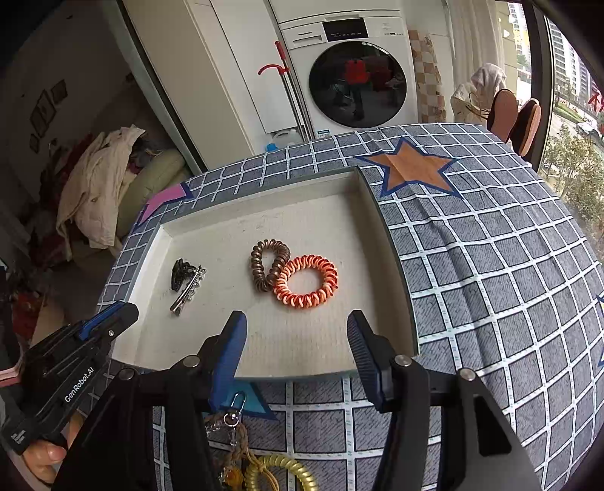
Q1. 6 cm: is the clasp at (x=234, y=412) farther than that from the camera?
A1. Yes

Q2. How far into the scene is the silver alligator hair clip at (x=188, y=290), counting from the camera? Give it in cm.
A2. Depth: 24.2 cm.

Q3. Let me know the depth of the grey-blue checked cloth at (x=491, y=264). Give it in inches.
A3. 6.4 in, roughly.

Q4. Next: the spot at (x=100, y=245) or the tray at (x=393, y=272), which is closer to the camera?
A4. Should be the tray at (x=393, y=272).

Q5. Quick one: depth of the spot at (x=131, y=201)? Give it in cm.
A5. 79.8 cm.

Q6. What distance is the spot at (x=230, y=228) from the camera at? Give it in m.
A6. Close to 0.293 m.

